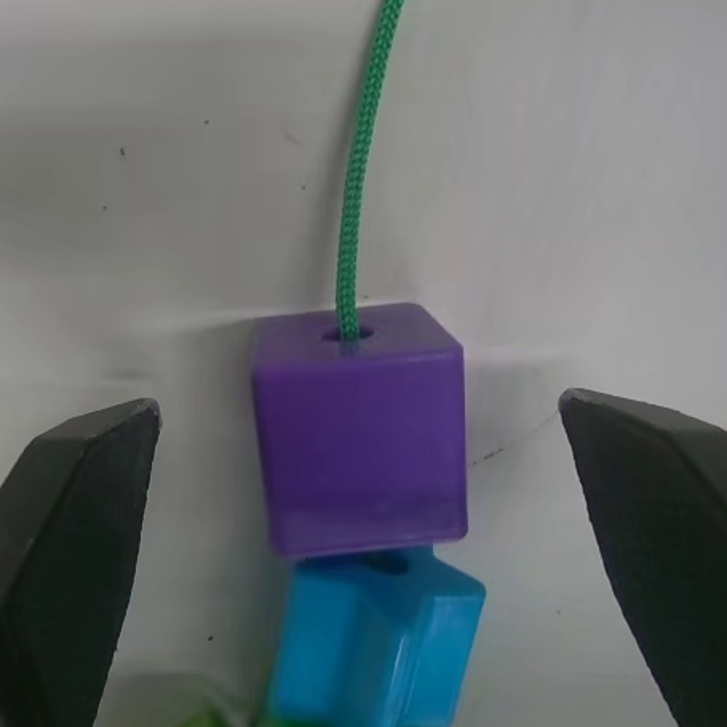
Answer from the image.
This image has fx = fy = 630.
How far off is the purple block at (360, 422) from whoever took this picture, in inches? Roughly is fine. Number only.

3

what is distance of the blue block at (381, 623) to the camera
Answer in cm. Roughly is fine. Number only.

9

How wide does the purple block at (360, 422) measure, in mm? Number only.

29

